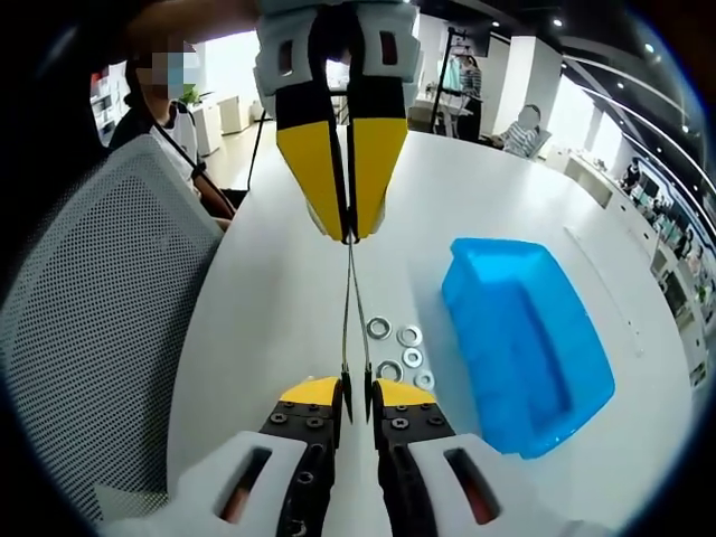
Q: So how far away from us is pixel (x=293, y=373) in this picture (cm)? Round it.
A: 15 centimeters
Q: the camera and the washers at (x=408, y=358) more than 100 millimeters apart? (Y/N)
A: Y
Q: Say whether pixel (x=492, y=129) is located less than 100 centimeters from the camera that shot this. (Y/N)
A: N
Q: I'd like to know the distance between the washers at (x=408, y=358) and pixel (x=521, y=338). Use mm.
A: 112 millimeters
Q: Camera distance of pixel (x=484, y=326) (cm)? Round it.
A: 14 centimeters
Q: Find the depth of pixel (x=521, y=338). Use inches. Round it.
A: 7 inches
